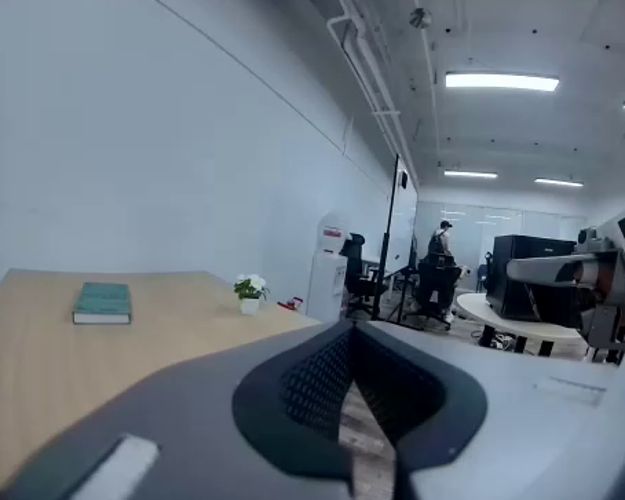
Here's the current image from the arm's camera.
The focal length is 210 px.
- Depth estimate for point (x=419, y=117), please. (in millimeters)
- 3273 mm
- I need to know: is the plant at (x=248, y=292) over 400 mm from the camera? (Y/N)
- Y
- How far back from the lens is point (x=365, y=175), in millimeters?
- 3096 mm
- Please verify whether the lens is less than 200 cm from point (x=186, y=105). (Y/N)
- Y
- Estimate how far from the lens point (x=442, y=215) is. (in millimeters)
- 4468 mm
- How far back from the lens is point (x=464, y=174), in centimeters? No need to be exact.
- 389 cm
